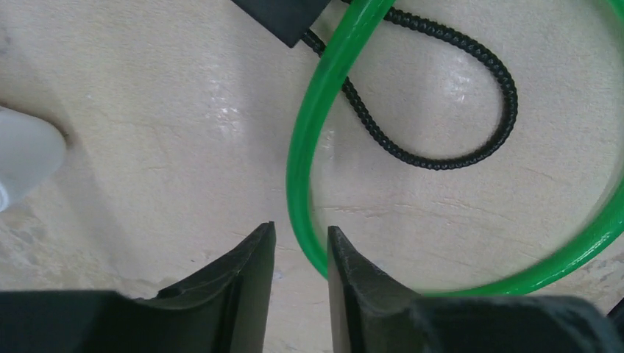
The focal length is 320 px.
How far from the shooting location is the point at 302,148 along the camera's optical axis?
152 mm

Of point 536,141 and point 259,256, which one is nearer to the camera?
point 259,256

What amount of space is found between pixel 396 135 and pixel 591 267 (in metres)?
0.17

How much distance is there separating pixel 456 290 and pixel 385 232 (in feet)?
0.26

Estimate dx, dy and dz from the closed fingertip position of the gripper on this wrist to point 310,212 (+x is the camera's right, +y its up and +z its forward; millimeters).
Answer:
(4, 4, 44)

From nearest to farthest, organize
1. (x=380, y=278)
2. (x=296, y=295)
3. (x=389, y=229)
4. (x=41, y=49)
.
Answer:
(x=380, y=278)
(x=41, y=49)
(x=389, y=229)
(x=296, y=295)

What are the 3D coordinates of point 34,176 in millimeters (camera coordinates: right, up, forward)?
(-136, 1, 150)

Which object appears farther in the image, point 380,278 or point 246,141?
point 246,141

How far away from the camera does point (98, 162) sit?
0.18m

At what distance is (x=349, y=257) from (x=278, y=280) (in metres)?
0.15

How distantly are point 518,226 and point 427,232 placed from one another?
2.09 inches

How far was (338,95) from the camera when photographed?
0.15 m

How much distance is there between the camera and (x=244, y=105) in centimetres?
15.5

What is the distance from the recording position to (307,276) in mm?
228

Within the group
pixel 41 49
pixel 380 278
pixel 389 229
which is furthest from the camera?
pixel 389 229

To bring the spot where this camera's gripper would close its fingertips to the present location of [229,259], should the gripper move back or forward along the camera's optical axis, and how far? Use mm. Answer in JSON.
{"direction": "back", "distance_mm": 52}

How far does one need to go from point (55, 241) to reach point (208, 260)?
11.1cm

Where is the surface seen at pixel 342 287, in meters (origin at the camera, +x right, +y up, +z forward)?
(0.006, -0.027, 0.078)

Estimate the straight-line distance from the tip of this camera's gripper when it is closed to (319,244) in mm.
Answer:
55

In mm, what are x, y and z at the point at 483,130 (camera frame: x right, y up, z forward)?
(82, 24, 155)

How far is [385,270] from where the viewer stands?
21.8 cm

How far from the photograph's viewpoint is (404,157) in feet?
0.53

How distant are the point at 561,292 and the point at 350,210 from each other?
16.8cm

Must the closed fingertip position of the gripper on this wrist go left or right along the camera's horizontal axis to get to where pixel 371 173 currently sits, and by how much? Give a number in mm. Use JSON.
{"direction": "right", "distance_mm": 38}

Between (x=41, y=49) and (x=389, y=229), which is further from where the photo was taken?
(x=389, y=229)

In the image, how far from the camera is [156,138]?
169 mm

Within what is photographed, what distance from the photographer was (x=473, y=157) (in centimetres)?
16.1
